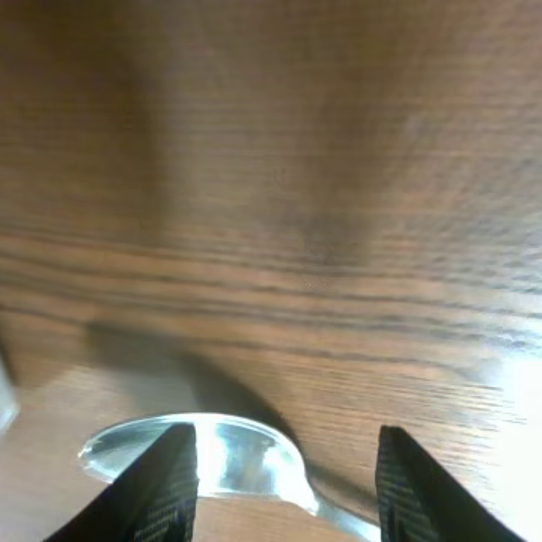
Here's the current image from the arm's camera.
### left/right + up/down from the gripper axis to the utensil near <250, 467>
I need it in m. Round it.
left 0.01 metres; down 0.05 metres

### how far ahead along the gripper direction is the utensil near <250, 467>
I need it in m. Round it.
~0.04 metres

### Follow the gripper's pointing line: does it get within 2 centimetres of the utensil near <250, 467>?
no

